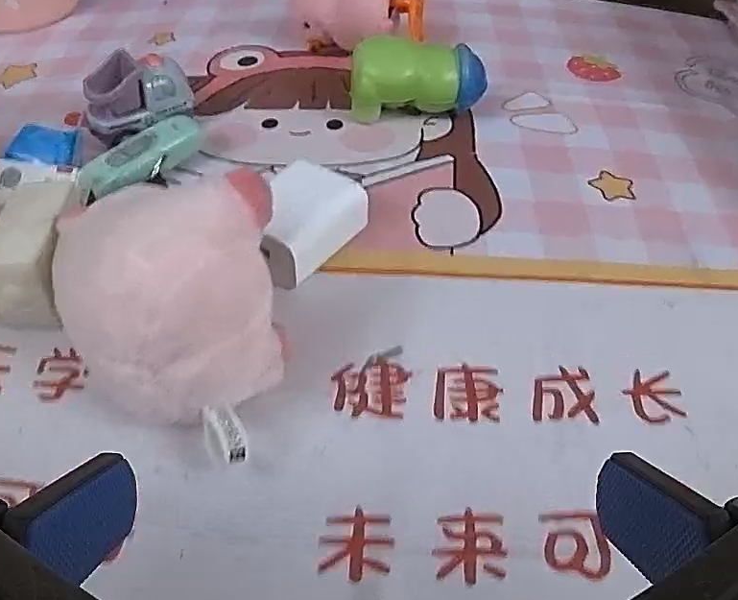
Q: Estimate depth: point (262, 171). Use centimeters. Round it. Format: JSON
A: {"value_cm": 37}
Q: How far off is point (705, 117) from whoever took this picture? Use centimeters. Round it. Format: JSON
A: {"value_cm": 43}
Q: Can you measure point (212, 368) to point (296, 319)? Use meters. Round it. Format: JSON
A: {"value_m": 0.07}
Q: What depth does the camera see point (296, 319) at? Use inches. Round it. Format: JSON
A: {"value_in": 12}
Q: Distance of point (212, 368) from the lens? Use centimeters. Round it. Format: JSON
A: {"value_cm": 23}
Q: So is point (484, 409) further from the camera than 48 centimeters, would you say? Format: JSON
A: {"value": false}
